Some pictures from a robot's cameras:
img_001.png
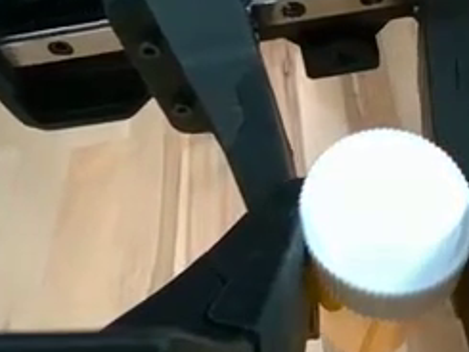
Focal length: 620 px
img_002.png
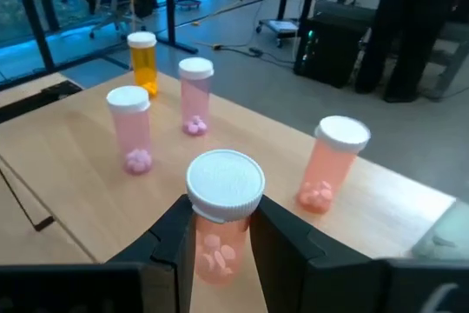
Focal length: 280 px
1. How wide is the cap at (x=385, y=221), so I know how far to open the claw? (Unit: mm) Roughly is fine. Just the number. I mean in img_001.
26
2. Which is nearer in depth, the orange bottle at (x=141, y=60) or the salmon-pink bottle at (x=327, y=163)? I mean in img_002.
salmon-pink bottle
